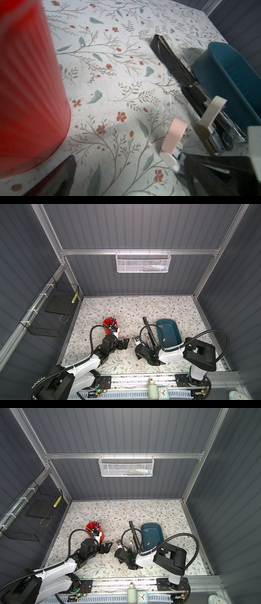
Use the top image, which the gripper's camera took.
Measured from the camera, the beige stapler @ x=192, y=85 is 24.0 centimeters away.
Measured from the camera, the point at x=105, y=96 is 18.1 centimeters away.
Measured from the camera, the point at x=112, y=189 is 13.3 centimeters away.
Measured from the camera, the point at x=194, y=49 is 37.9 centimeters away.
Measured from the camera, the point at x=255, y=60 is 52.4 centimeters away.
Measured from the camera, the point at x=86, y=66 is 18.9 centimeters away.
